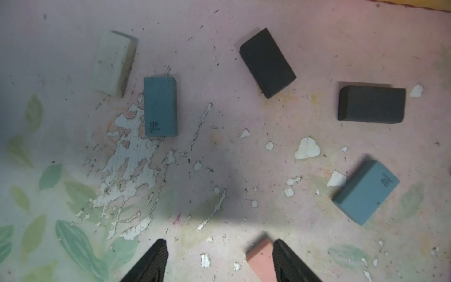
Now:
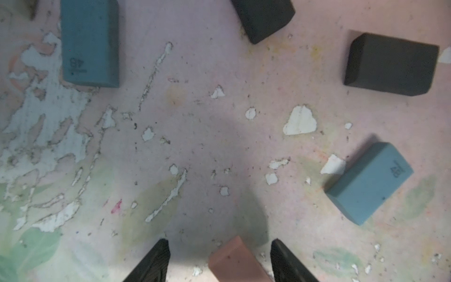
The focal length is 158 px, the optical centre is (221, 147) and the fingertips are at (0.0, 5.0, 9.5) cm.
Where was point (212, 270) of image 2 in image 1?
[250, 265]
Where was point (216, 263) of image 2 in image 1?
[253, 258]
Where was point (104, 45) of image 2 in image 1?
[171, 111]
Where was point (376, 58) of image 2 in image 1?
[358, 101]
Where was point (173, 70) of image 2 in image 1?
[213, 120]
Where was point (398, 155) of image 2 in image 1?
[385, 169]
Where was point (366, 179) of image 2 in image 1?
[362, 189]
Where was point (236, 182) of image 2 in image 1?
[262, 196]
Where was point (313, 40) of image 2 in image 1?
[311, 91]
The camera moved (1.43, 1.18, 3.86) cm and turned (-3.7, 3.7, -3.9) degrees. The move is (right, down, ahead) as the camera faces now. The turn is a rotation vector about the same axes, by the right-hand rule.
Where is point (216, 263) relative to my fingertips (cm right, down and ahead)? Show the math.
In image 1: (253, 258)
Lens distortion: small
With the camera's turn undone = (253, 258) rotated by (3.7, -3.7, 3.9) degrees = (235, 244)
Parallax in x = 235 - 216 = 19 px
Pixels from centre = 235 - 221 = 14 px
Depth = (focal length * move right - pixels from centre * move ahead) / parallax = (158 * 1.43 - 14 * 3.86) / 19 = (225.94 - 54.04) / 19 = 171.9 / 19 = 9.0 cm
Right of the camera ≈ -0.3 cm
Down from the camera ≈ 6.2 cm
From the fingertips = (right, down, depth) - fingertips = (-0.3, 6.2, 9.0) - (0.0, 5.0, 9.5) = (-0.3, 1.2, -0.5) cm
If I closed now, would that point be between the fingertips? yes
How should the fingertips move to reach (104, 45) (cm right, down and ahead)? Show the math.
In image 1: (171, 111)
Lens distortion: small
With the camera's turn undone = (171, 111) rotated by (3.7, -3.7, 3.9) degrees = (162, 95)
Parallax in x = 162 - 104 = 58 px
Pixels from centre = 162 - 221 = -59 px
Depth = (focal length * move right - pixels from centre * move ahead) / parallax = (158 * 1.43 - (-59) * 3.86) / 58 = (225.94 - (-227.74)) / 58 = 453.68 / 58 = 7.8 cm
Right of the camera ≈ -5.8 cm
Down from the camera ≈ -4.7 cm
From the fingertips = (right, down, depth) - fingertips = (-5.8, -4.7, 7.8) - (0.0, 5.0, 9.5) = (-5.8, -9.7, -1.7) cm
If I closed now, would that point be between the fingertips? no
